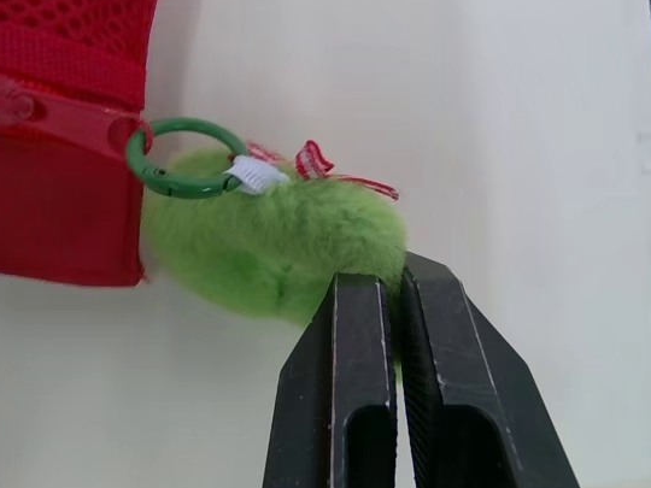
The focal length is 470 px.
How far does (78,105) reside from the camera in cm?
10.3

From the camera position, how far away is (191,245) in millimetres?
108

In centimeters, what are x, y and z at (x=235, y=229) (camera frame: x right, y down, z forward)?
(-1.8, -0.3, 9.7)

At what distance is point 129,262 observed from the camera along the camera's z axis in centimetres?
11.7

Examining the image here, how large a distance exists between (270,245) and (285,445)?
44mm

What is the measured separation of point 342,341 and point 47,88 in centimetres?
8.7

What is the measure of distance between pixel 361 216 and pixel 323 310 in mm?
21

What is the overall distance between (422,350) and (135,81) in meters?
0.094

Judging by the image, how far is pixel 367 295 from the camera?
0.073m

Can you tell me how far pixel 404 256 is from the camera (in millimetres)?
86

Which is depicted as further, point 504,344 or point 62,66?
point 62,66

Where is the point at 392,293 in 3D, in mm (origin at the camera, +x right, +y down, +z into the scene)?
(12, 9, 81)

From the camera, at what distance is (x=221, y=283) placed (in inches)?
4.36

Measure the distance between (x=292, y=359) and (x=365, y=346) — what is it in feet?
0.037

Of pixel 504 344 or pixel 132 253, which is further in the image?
pixel 132 253

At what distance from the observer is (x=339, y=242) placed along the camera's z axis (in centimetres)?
8.5

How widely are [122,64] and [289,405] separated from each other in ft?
0.306

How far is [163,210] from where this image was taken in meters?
0.110

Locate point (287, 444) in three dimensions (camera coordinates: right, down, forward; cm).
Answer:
(-0.5, 2.5, 5.9)

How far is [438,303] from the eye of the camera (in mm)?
73

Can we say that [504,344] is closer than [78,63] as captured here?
Yes
